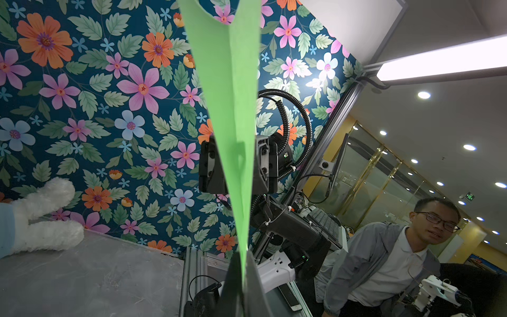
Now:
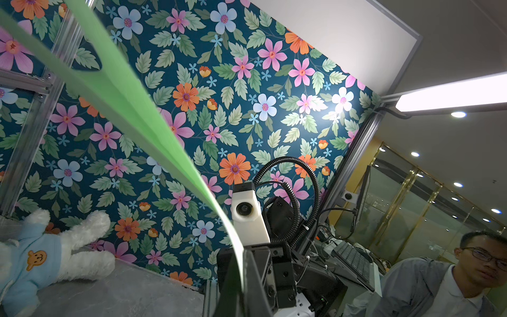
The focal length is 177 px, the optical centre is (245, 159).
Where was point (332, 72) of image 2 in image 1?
[319, 34]
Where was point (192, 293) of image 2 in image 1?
[171, 259]
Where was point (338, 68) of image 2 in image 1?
[325, 30]
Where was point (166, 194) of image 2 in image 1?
[139, 161]
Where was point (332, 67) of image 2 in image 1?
[319, 29]
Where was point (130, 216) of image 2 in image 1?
[99, 184]
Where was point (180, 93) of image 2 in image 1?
[151, 44]
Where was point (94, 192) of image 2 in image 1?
[52, 158]
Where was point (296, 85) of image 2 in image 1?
[282, 46]
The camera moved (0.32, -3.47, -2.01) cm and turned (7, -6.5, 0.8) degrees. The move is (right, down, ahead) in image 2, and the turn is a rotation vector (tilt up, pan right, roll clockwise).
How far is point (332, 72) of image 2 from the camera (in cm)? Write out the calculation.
Same point in image 1: (319, 34)
Lens distortion: small, but non-square pixels can throw off triangulation
Estimated depth ≈ 64.4 cm
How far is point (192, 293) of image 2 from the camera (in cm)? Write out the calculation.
Same point in image 1: (171, 259)
Lens distortion: small, but non-square pixels can throw off triangulation
Estimated depth ≈ 64.9 cm
